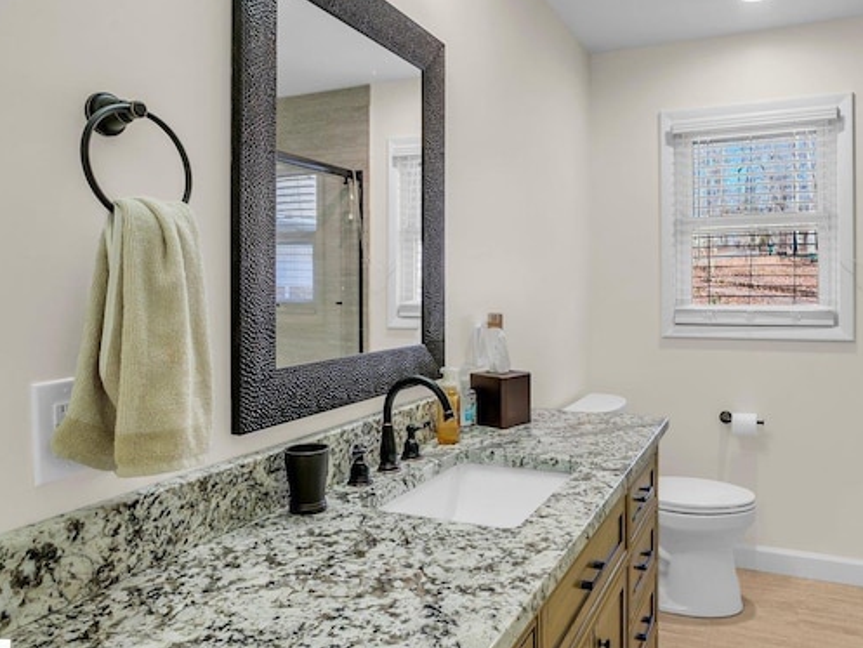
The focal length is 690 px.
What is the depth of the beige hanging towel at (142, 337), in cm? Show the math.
Edges: (186, 204), (123, 477)
Physical size: about 35.7 cm
Size in pixels = sqrt((186 - 123)^2 + (477 - 204)^2) = 280 px
Distance from the camera = focal length * physical size / size in pixels = 690 * 35.7 / 280 = 88.0 cm
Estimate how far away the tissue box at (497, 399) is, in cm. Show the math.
Edges: (469, 387), (531, 387)
Physical size: about 17.9 cm
Size in pixels = 531 - 469 = 62 px
Distance from the camera = focal length * physical size / size in pixels = 690 * 17.9 / 62 = 199.2 cm
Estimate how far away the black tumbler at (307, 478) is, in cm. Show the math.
Edges: (306, 442), (306, 515)
Physical size: about 12.8 cm
Size in pixels = 515 - 442 = 73 px
Distance from the camera = focal length * physical size / size in pixels = 690 * 12.8 / 73 = 121.0 cm
